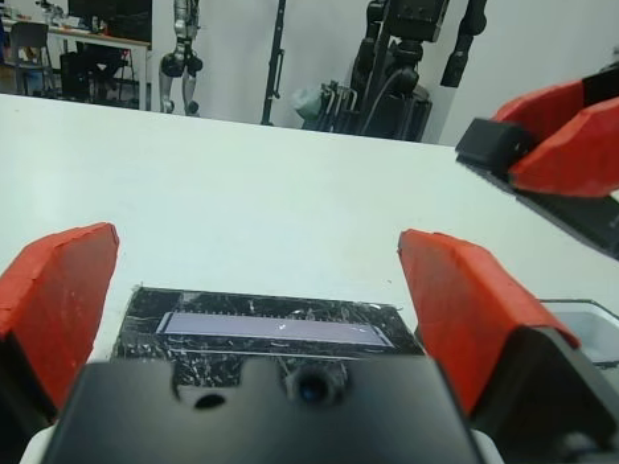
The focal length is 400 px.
Please determine whether the point at 324,53 is closer to the camera than the point at 216,304. True or false?
False

Please report the distance between the lens and the point at 322,286.
0.229 metres

By what amount is the point at 367,224 deeper than the point at 302,356?
0.198 metres

